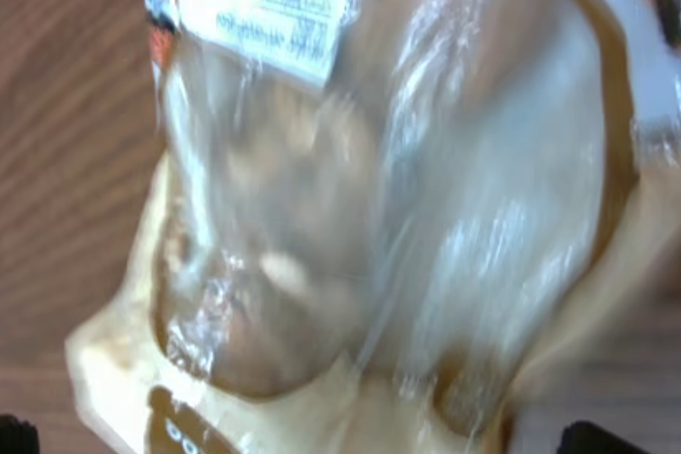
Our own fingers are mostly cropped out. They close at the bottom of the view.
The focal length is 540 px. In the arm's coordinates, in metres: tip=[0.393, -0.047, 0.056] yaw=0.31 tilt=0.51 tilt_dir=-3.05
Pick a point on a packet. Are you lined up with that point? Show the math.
Packet: pixel (455, 154)
Going straight down, the gripper lands at: (417, 314)
Offset right in the picture ≈ 0.007 m
Offset up in the picture ≈ 0.044 m
Picture right, in the arm's axes = (cos(yaw), sin(yaw)) = (cos(0.31), sin(0.31)) = (0.952, 0.305)
Picture up, in the arm's axes = (-sin(yaw), cos(yaw)) = (-0.305, 0.952)
Move = offset right × picture right + offset up × picture up = 0.007 × (0.952, 0.305) + 0.044 × (-0.305, 0.952) = (-0.007, 0.044) m
New position = tip + move = (0.393, -0.047) + (-0.007, 0.044) = (0.386, -0.003) m
Distance to move = √((-0.007)² + 0.044²) = 0.045 m
Lined up (within 0.02 m)? 0.045 ≥ 0.02, so no
